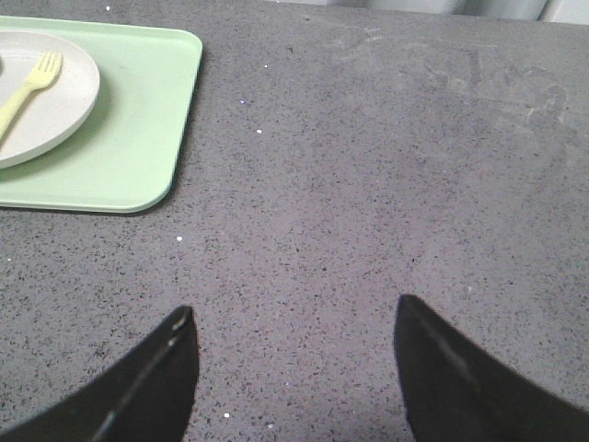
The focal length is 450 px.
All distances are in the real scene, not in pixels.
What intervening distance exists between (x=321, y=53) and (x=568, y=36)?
0.345m

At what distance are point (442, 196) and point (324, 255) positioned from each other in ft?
0.428

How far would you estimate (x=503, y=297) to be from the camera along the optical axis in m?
0.350

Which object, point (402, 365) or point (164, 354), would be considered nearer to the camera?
point (164, 354)

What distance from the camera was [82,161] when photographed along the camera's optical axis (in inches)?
15.86

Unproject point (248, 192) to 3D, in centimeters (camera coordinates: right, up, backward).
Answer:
(-3.7, 1.5, -39.7)

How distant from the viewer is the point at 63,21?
523 mm

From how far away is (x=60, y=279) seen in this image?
1.089ft

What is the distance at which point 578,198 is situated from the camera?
0.423m

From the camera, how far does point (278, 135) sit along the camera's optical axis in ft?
1.461

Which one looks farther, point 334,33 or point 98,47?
point 334,33

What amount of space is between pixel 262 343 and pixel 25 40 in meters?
0.425

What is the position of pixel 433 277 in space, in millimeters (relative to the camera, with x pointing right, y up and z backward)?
(112, -53, -357)

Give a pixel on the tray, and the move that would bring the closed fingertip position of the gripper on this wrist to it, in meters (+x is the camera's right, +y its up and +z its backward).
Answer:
(139,121), offset (-0.150, 0.118, -0.324)

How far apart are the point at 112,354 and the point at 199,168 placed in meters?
0.176

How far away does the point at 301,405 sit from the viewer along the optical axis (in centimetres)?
29.0

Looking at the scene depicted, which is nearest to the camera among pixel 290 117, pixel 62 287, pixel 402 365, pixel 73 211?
pixel 402 365

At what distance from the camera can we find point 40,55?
19.44 inches
